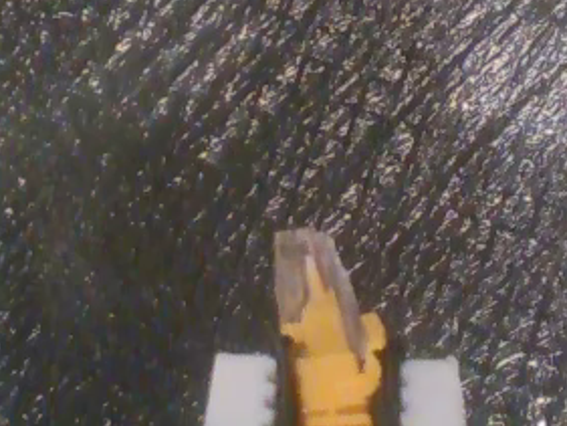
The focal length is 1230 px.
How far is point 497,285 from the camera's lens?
33.0 cm

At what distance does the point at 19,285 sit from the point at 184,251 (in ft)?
0.16

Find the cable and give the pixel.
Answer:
[329,396]

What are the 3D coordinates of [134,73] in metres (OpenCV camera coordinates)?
(-0.041, -0.038, 0.337)

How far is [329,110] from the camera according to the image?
330 millimetres

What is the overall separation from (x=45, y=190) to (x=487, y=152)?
0.12 meters

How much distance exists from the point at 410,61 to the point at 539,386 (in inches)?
3.69

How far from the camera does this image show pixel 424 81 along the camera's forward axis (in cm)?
32.6

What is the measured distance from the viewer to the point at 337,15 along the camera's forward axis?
0.33m

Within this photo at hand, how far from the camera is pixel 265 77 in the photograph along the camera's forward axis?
33.2 centimetres

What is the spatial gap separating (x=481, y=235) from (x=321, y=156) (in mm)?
48

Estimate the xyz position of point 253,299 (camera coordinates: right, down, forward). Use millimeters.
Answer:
(-8, 24, 340)

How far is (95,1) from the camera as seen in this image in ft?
1.10

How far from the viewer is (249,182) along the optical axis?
0.34 meters

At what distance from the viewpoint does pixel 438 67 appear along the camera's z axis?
0.33m
